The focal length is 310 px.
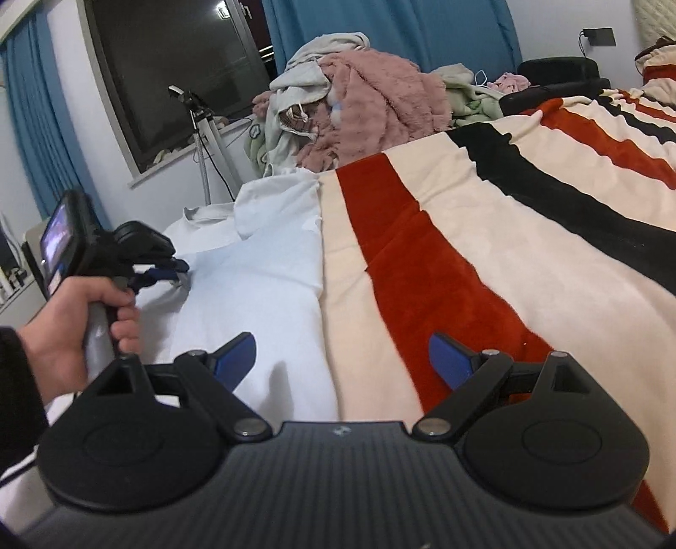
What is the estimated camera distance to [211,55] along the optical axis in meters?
1.37

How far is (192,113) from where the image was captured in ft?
3.75

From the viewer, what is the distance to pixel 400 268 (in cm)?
26.5

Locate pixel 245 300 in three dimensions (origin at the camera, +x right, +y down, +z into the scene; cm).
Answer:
(-8.7, 3.4, 27.0)

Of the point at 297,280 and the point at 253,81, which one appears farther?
the point at 253,81

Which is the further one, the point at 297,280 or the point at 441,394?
the point at 297,280

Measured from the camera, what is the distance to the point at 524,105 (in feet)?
2.90

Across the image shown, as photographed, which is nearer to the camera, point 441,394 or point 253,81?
point 441,394

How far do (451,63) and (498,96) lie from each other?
1.954 feet

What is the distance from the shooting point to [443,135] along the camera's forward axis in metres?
0.51

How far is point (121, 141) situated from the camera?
1388mm

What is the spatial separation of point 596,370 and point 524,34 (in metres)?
2.05

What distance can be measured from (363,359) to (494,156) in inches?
14.60

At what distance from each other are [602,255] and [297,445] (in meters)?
0.27

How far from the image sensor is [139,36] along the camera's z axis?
1192 millimetres

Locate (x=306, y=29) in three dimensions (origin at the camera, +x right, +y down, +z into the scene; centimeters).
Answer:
(-18.6, -116.1, 124.6)

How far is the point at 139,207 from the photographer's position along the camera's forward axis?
5.112 ft

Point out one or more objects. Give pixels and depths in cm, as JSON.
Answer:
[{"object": "shirt", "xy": [262, 287], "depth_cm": 27.6}]
